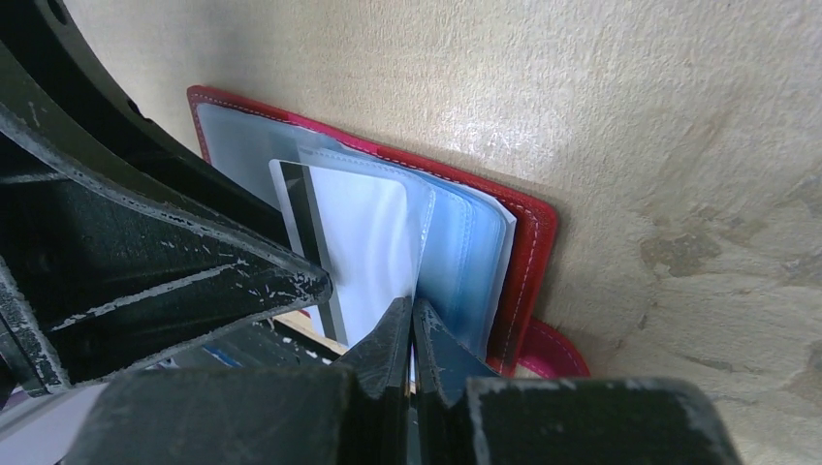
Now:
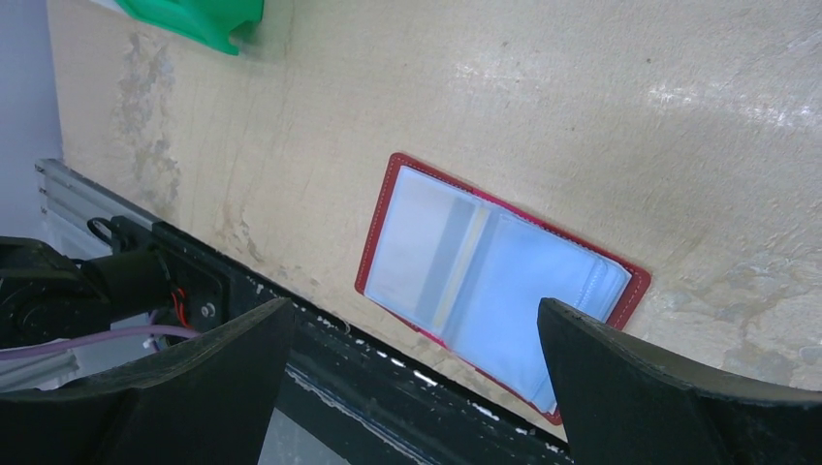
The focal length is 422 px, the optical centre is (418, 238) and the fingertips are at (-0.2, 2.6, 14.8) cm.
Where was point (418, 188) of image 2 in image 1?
[226, 130]
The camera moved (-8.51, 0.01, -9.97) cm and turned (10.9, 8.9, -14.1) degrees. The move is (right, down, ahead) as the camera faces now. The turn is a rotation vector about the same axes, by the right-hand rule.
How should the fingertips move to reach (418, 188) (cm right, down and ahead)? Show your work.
Match in image 1: (226, 130)
Lens distortion: small
Without the rotation = (226, 130) rotated by (-10.9, -8.9, 14.1) degrees = (176, 154)
Shift in x = 176 - 418 = -242 px
Pixels from centre = 176 - 418 = -242 px
Depth = (focal length × move right - pixels from centre × move ahead) / shift = (422 × (-8.51) - (-242) × (-9.97)) / (-242) = (-3591.22 - 2412.74) / (-242) = -6003.96 / (-242) = 24.8 cm
Right of the camera = (x - centre x) × depth / focal length = (418 - 418) × 24.8 / 422 = 0.0 cm
Down from the camera = (y - centre y) × depth / focal length = (188 - 238) × 24.8 / 422 = -2.9 cm
Offset = (right, down, depth) - fingertips = (0.0, -2.9, 24.8) - (-0.2, 2.6, 14.8) = (0.2, -5.5, 10.0) cm
Would the fingertips close on that exact spot? no
